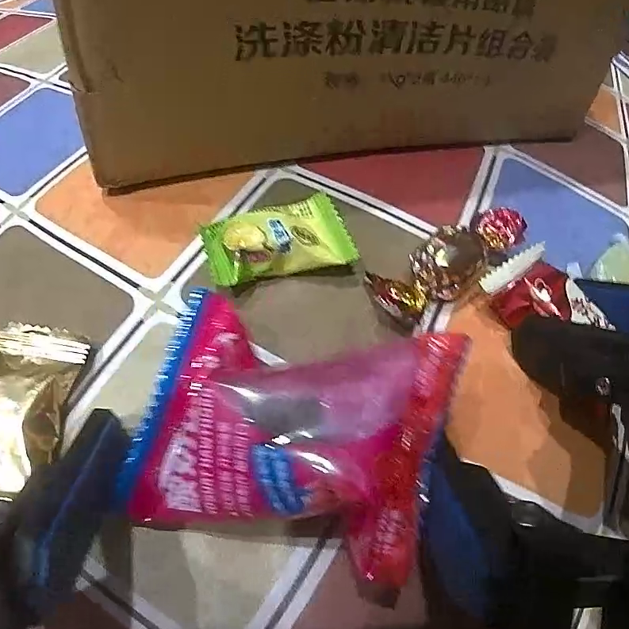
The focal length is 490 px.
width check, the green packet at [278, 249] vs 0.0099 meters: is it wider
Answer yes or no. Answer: Yes.
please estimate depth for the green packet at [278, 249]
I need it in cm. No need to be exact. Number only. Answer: 14
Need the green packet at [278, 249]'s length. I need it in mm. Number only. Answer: 44
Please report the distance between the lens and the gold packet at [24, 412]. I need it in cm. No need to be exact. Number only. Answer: 11
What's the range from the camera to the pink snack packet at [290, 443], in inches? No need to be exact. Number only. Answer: 4
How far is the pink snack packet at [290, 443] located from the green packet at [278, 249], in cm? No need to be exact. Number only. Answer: 6
